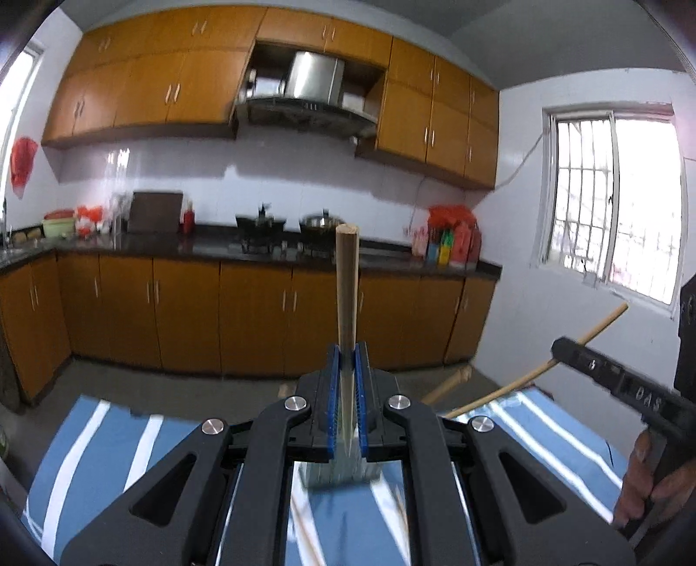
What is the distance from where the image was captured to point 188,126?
47.23 inches

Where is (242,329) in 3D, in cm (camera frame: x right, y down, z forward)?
(-56.6, 25.6, 136.4)

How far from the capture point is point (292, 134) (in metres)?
1.676

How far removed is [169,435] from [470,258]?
7.120 ft

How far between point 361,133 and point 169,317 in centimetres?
165.5

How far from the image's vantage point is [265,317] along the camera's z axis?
1.385m

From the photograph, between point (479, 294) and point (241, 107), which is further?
point (479, 294)

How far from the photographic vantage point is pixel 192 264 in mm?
1181

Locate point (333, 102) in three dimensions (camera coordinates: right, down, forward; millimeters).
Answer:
(-79, -1033, 1299)

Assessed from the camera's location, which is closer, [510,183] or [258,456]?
[258,456]

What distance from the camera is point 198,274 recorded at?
120.6cm

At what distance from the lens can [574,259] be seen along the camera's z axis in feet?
4.532

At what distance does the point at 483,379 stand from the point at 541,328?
0.630m

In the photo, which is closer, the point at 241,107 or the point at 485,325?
the point at 241,107

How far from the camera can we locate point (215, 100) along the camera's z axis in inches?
44.65

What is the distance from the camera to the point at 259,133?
1603 millimetres

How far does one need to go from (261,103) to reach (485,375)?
2472 mm
